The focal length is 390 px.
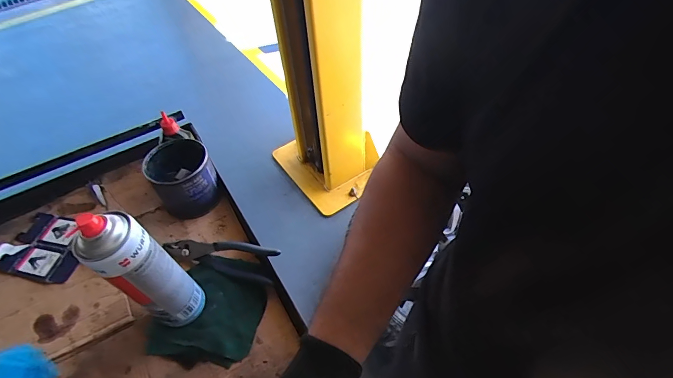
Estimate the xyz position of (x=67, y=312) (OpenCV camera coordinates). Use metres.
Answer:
(-0.396, 0.182, 0.566)

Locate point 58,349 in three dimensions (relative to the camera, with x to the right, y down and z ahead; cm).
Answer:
(-38.4, 22.2, 53.2)

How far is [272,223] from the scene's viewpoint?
161.1 cm

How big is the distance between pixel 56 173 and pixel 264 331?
22.16 inches

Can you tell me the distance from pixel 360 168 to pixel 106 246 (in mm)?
1396

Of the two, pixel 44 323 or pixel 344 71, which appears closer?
pixel 44 323

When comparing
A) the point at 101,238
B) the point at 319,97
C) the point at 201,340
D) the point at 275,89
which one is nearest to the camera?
the point at 101,238

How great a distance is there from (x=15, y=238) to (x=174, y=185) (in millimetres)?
319

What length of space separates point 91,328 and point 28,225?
10.60 inches

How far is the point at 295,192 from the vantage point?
1736 mm

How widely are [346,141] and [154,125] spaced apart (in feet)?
2.811

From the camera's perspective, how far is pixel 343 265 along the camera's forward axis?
38.4cm

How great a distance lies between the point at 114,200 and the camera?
0.706 metres

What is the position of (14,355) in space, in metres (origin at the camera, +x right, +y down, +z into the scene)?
(-0.426, 0.220, 0.509)

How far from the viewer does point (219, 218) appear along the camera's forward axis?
66.3 centimetres

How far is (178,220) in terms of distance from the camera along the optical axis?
0.664 m

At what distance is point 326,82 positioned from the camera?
1.289m

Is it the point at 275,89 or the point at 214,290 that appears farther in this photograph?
the point at 275,89

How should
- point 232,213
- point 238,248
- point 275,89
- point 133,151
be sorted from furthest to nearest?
point 275,89
point 133,151
point 232,213
point 238,248

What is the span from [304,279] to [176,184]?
3.481 feet

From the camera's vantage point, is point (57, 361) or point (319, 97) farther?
point (319, 97)

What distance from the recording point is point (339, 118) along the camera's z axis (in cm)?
145.1

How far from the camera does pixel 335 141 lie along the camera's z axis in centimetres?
152.2
